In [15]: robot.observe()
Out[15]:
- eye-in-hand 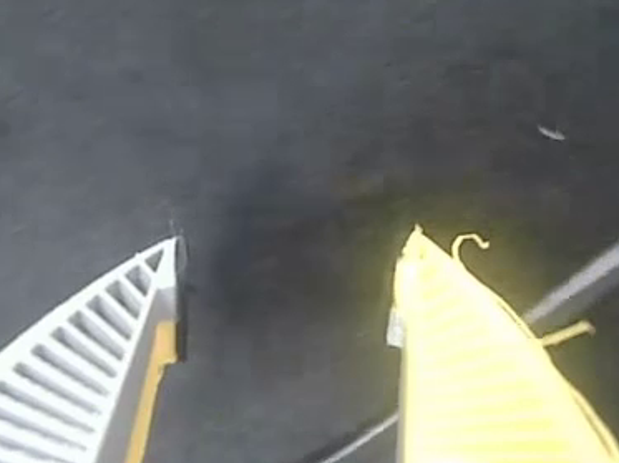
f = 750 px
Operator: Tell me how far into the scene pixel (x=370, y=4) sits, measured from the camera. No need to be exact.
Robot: 5 inches from the camera.
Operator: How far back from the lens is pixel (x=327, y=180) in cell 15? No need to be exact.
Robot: The depth is 5 inches.
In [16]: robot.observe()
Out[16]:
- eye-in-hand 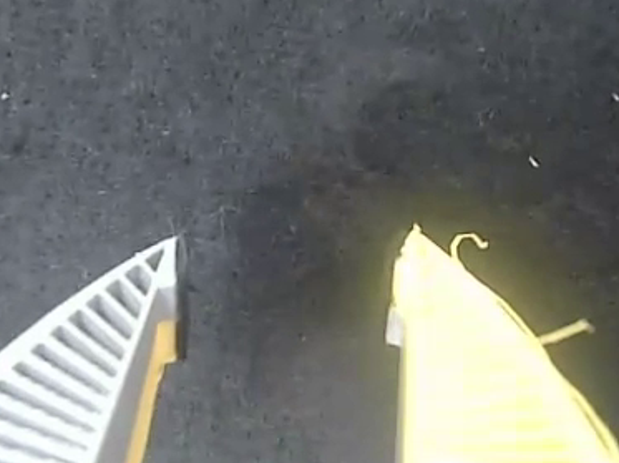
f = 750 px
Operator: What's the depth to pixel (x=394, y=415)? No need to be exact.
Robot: The depth is 6 inches.
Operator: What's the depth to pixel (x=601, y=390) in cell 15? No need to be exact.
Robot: I'd estimate 6 inches.
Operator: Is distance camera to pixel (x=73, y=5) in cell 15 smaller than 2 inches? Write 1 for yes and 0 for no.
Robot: 0
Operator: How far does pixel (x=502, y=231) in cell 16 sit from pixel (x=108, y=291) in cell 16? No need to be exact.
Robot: Estimated: 3 inches.
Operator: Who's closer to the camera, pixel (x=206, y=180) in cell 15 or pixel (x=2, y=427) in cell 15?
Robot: Should be pixel (x=2, y=427) in cell 15.
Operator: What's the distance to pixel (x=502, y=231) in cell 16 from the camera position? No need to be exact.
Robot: 6 inches.
